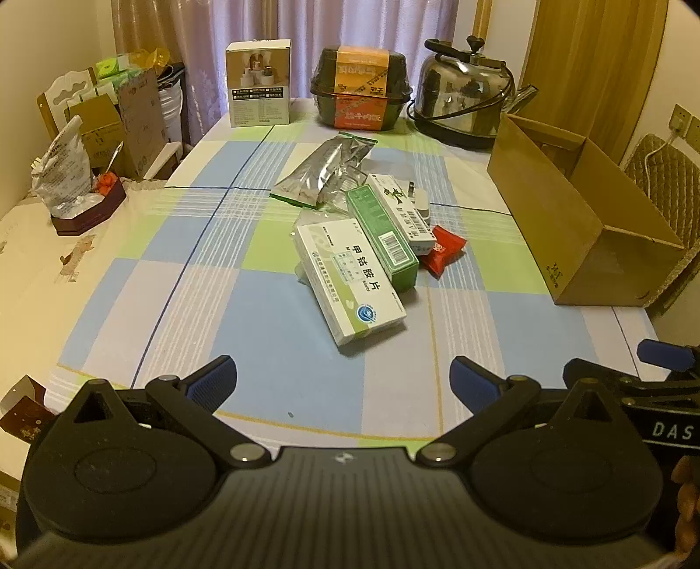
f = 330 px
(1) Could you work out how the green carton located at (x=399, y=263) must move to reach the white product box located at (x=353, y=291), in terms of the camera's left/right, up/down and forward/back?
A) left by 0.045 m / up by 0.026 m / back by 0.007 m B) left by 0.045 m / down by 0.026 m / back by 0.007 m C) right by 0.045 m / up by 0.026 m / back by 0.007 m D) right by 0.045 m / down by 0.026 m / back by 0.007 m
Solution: B)
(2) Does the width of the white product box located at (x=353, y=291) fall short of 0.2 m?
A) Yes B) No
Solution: A)
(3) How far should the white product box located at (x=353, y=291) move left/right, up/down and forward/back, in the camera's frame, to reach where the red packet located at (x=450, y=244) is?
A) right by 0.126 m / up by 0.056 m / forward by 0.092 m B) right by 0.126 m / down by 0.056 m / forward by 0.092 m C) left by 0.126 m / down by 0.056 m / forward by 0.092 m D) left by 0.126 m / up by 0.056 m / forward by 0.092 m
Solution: A)
